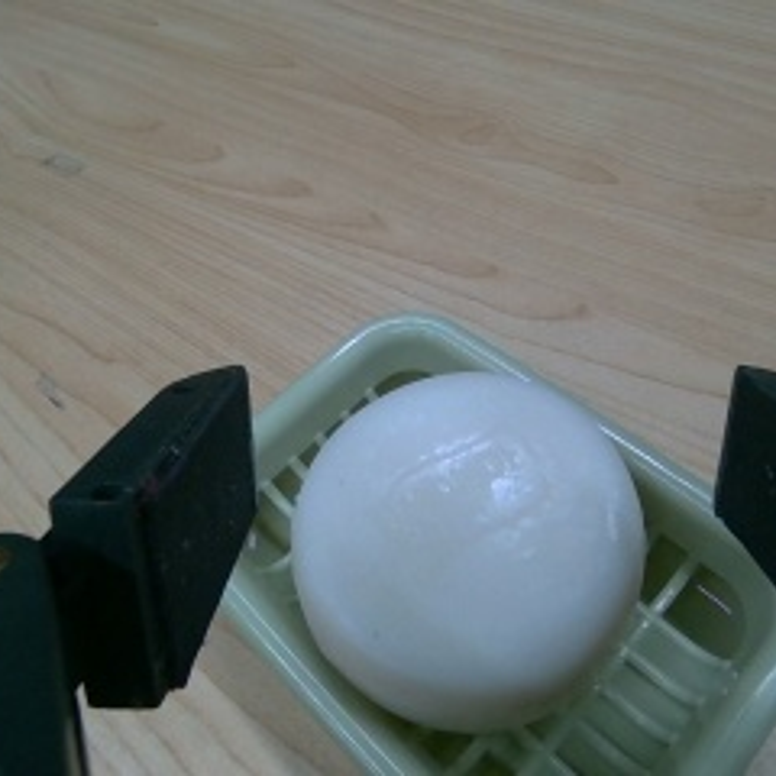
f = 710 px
**Before I pick it up, is the white soap at (470, 525) wider than 0.1 m? Reply YES or NO.**
NO

**Estimate the camera's range to the white soap at (470, 525). Answer in a sentence.**
Looking through the camera, the white soap at (470, 525) is about 0.123 m away.

**Find the distance between the pale green slatted dish at (680, 706) and the white soap at (470, 525). Answer in a sentence.**
A straight line from the pale green slatted dish at (680, 706) to the white soap at (470, 525) would be 0.055 m long.

